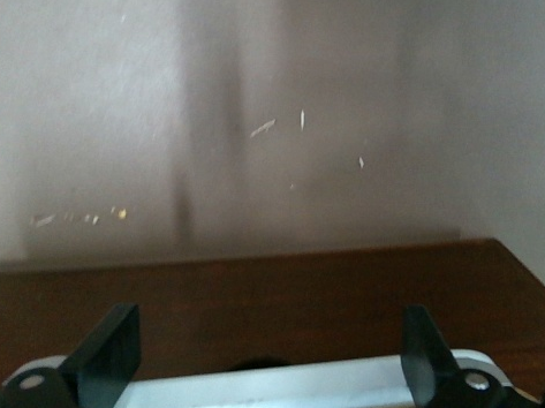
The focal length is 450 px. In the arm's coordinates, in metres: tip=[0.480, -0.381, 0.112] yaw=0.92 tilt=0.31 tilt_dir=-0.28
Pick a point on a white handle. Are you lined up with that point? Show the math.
White handle: pixel (272, 387)
Spot straight below the gripper: (259, 177)
Gap right in the picture ≈ -0.001 m
Gap up in the picture ≈ -0.008 m
Picture right, in the arm's axes = (cos(yaw), sin(yaw)) = (cos(0.92), sin(0.92)) = (0.606, 0.796)
Picture up, in the arm's axes = (-sin(yaw), cos(yaw)) = (-0.796, 0.606)
Move = gap right * picture right + gap up * picture up = -0.001 * (0.606, 0.796) + (-0.008) * (-0.796, 0.606) = (0.006, -0.006) m
New position = tip + move = (0.480, -0.381) + (0.006, -0.006) = (0.486, -0.387) m
Distance to move = sqrt(0.006^2 + (-0.006)^2) = 0.008 m
Lined up (within 0.02 m)? 0.008 < 0.02, so yes
